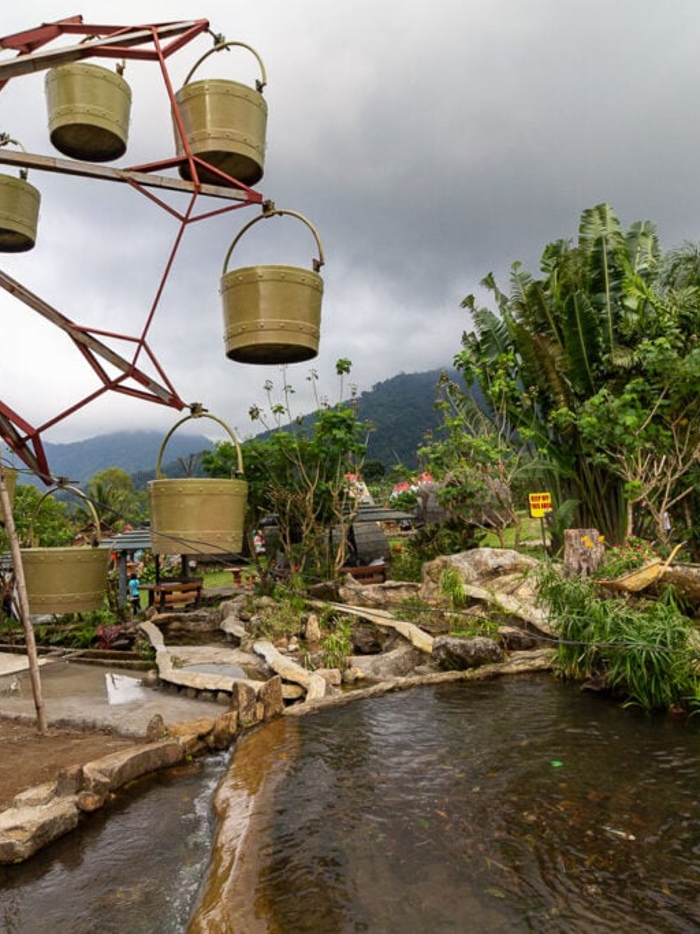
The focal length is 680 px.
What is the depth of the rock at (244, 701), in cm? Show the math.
Edges: (240, 680), (250, 727)
Real size ≈ 40.4 cm
Apparent size = √((250 − 240)² + (727 − 680)²) = 48 px
Depth = focal length × real size / apparent size = 680 × 40.4 / 48 = 572.3 cm
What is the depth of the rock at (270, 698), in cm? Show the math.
Edges: (268, 678), (274, 718)
Real size ≈ 35.2 cm
Apparent size = √((274 − 268)² + (718 − 678)²) = 40 px
Depth = focal length × real size / apparent size = 680 × 35.2 / 40 = 598.4 cm
